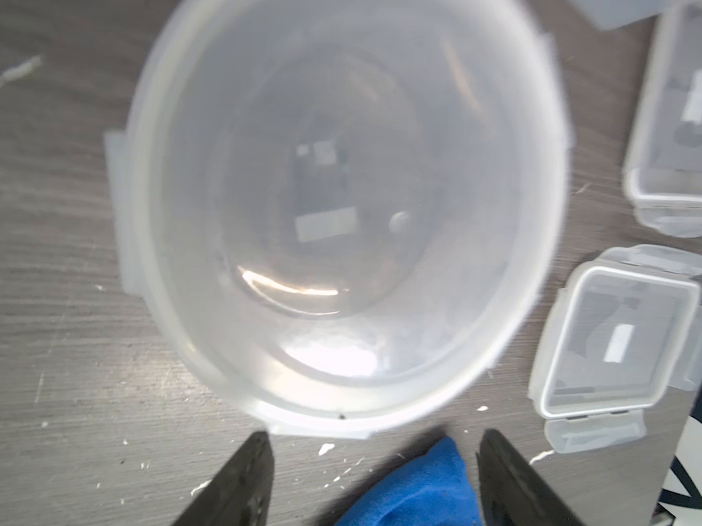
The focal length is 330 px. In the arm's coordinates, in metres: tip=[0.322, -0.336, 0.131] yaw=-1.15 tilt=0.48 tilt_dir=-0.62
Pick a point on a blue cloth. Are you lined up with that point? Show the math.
Blue cloth: at (411, 524)
Spot straight below the gripper: (290, 316)
Offset right in the image ≈ 0.079 m
Offset up in the image ≈ -0.167 m
Image right, in the arm's axes = (cos(yaw), sin(yaw)) = (cos(-1.15), sin(-1.15)) = (0.408, -0.913)
Image up, in the arm's axes = (-sin(yaw), cos(yaw)) = (0.913, 0.408)
Move = offset right × image right + offset up × image up = 0.079 × (0.408, -0.913) + (-0.167) × (0.913, 0.408) = (-0.120, -0.140) m
Goal = tip + move = (0.322, -0.336) + (-0.120, -0.140) = (0.202, -0.476) m
Length of the move = √((-0.120)² + (-0.140)²) = 0.184 m
Lined up (within 0.02 m)? 0.184 ≥ 0.02, so no
